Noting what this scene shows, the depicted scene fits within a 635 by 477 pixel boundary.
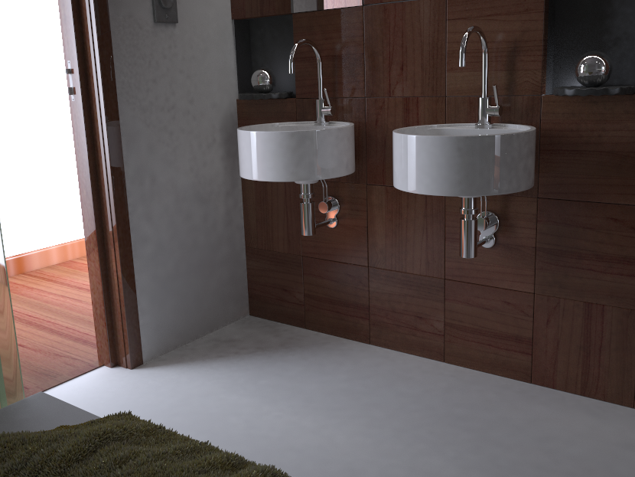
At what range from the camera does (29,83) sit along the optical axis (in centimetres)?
372

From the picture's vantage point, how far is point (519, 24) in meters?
2.07

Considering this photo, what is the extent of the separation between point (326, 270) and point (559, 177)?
993mm

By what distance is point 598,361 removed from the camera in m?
2.16

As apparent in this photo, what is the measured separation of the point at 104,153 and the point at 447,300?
1.31 m

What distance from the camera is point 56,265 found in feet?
13.0

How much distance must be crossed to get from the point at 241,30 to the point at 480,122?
116cm

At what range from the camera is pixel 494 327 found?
7.69 ft

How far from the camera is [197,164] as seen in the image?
2.67 m

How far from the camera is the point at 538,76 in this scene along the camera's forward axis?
6.80 ft

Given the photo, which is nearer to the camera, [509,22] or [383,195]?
[509,22]

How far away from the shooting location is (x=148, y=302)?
255 centimetres

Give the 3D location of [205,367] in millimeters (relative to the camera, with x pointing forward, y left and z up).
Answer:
(2513, 415, -478)

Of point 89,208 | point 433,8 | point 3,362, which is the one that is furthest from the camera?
point 89,208

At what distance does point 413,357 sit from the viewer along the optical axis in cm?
254

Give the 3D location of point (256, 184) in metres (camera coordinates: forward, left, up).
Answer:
(2.84, 0.26, 0.23)

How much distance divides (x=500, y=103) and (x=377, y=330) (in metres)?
0.98

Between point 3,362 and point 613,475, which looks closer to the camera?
point 3,362

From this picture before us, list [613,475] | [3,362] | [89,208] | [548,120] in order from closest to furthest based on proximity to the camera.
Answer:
[3,362]
[613,475]
[548,120]
[89,208]

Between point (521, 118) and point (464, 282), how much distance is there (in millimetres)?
596

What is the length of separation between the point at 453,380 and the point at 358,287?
519mm

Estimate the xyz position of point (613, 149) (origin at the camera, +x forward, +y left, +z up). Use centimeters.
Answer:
(200, -86, 26)

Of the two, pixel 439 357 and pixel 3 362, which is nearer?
pixel 3 362
